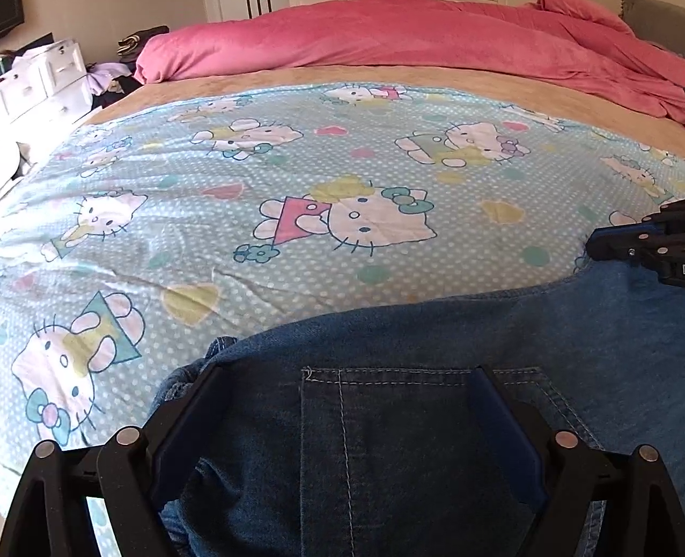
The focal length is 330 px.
Please tell me whether the bed at 292,168 or the back pocket at 400,457 is farther from the camera.
Answer: The bed sits farther back.
What's the straight distance from the back pocket at 400,457 over to the bed at 292,168?
Answer: Straight line: 239 mm.
am i right that point 507,47 is further from camera than point 415,92
(yes/no)
Answer: Yes
Where along the depth axis is point 178,541, counting from the camera?
Answer: About 80 mm from the camera.
